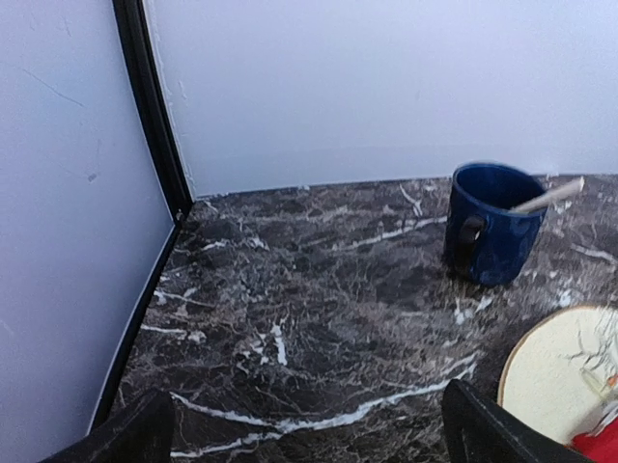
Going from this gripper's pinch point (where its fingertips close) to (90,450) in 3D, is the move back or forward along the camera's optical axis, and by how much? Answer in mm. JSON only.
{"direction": "back", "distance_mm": 39}

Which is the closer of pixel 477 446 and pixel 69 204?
pixel 477 446

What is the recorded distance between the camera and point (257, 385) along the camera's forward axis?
222 mm

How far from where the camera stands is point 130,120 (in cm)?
36.9

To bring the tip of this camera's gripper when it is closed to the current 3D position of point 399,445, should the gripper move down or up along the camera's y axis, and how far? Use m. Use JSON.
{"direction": "down", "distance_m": 0.082}

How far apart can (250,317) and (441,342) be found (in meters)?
0.16

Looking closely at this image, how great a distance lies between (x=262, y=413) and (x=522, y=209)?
0.858 feet

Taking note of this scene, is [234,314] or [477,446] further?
[234,314]

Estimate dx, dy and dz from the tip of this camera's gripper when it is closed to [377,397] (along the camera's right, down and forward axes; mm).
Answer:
(50, 61, 113)

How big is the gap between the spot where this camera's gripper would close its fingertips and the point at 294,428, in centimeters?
12.8

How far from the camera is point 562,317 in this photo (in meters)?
0.20

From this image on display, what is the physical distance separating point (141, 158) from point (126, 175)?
0.145 ft

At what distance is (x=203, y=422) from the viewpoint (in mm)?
199

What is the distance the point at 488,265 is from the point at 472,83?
27.9 centimetres

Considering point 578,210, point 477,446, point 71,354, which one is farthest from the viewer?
point 578,210

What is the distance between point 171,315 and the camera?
0.930 ft

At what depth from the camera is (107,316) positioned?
303 millimetres

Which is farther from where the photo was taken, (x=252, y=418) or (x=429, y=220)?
(x=429, y=220)

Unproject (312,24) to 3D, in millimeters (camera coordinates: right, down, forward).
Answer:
(14, -254, 351)

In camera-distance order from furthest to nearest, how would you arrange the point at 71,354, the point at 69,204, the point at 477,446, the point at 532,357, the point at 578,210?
the point at 578,210, the point at 69,204, the point at 71,354, the point at 532,357, the point at 477,446

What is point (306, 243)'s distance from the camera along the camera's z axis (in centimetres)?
35.0

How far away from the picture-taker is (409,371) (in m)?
0.22

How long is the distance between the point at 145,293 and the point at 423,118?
432 millimetres

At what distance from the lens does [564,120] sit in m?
0.40

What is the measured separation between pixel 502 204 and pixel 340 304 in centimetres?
18.4

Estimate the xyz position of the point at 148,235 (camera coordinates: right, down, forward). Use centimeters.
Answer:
(-20.0, 0.4, 40.4)

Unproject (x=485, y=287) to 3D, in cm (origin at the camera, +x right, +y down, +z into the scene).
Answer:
(16.8, 5.0, 26.8)
